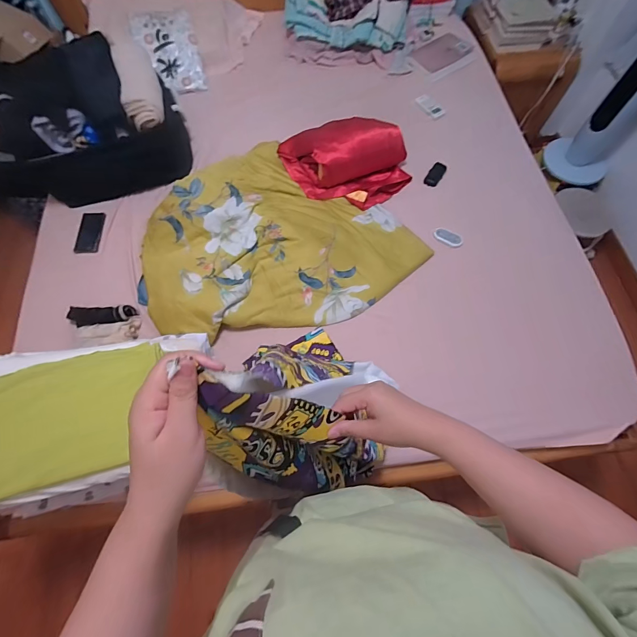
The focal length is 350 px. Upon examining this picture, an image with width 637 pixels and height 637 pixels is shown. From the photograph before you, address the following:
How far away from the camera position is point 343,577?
27.3 centimetres

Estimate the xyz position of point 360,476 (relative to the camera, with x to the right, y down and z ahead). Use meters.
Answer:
(0.101, 0.382, 0.840)

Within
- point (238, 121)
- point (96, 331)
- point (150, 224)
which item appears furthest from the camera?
point (238, 121)

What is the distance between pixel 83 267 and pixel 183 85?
2.804 ft

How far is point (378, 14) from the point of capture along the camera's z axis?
1.423 metres

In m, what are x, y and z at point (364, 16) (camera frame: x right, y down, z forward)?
(0.188, -1.241, 1.428)

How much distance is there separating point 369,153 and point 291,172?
26.3 cm

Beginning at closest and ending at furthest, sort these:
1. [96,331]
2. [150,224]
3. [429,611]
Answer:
[429,611], [96,331], [150,224]

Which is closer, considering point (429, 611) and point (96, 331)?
point (429, 611)

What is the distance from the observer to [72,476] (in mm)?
688

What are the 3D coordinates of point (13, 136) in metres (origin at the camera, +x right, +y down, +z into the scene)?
(-0.897, -0.535, 1.023)

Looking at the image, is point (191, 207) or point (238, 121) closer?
point (191, 207)

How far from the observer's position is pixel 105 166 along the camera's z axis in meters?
1.485

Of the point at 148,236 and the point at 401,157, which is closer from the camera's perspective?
the point at 148,236

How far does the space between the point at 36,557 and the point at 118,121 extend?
1.581 m

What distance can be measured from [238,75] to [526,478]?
5.653ft

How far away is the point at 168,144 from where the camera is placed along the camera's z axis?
1.567m

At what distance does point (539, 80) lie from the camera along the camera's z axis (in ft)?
5.459

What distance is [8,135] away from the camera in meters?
1.016

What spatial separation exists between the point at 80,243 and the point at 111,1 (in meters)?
1.147

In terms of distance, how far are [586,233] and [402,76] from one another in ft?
3.705

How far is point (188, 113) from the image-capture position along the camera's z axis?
4.556 ft

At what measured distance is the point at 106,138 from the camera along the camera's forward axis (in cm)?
106.4
